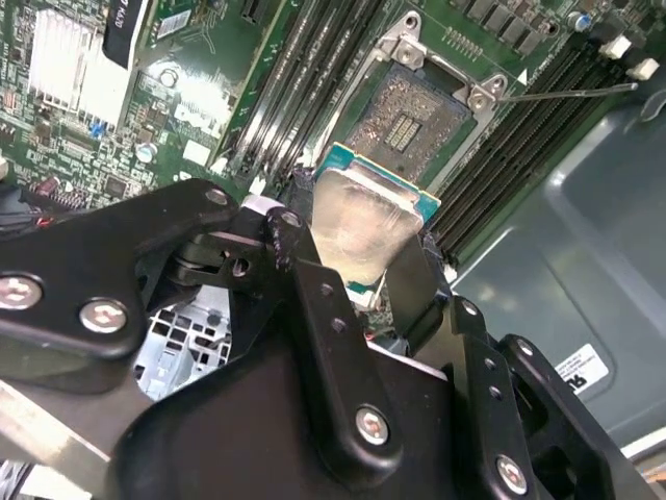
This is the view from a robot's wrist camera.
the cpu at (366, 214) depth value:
5.7 inches
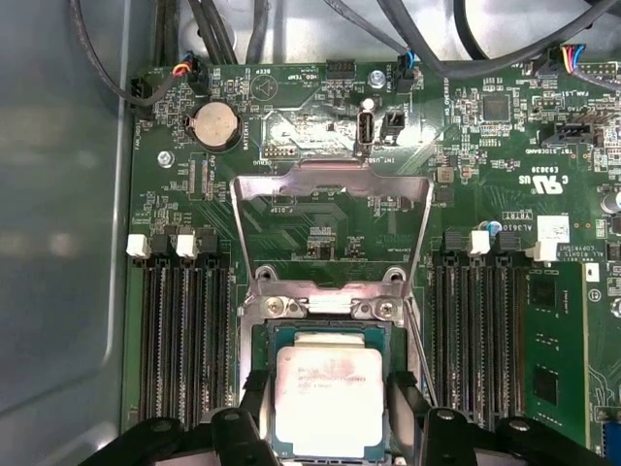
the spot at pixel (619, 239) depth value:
6.3 inches
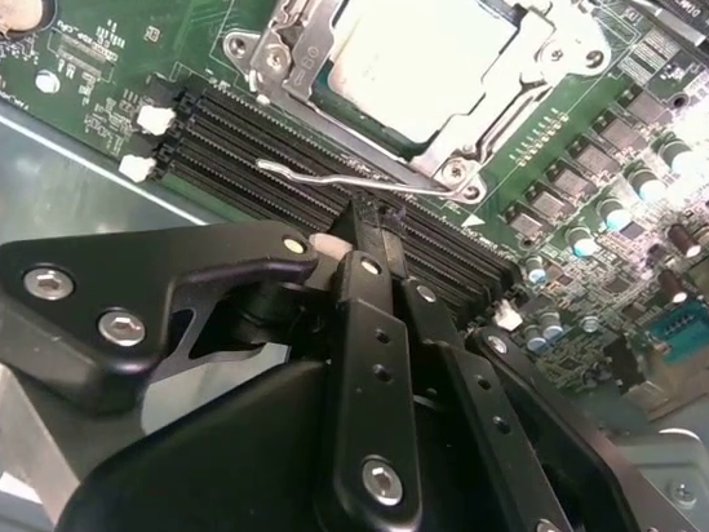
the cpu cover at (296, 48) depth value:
6.0 inches
